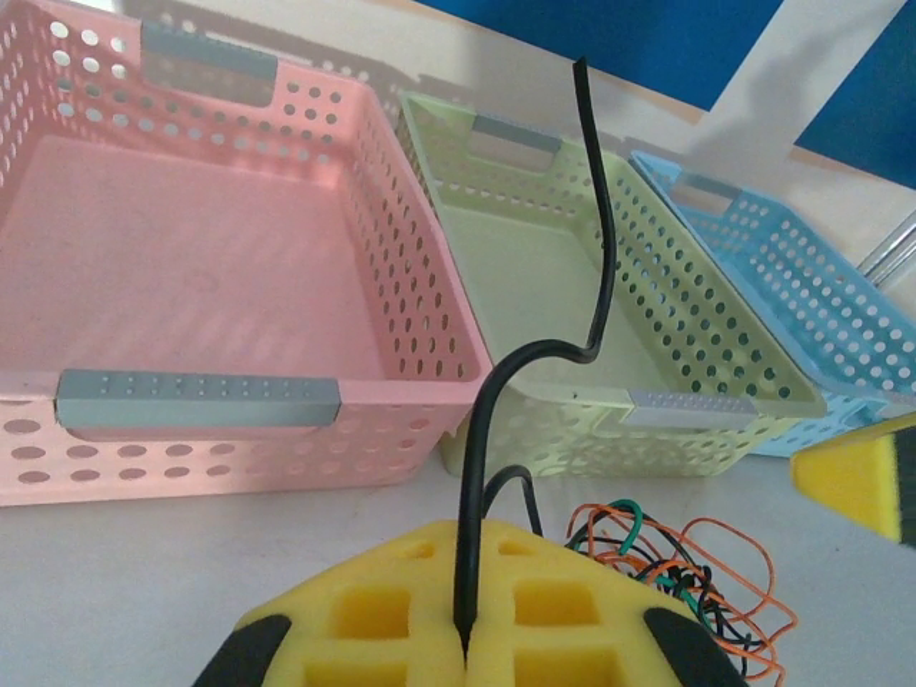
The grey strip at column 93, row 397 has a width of 1.6cm.
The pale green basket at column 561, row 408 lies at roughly 23.9cm from the camera.
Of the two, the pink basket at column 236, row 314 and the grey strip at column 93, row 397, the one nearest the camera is the grey strip.
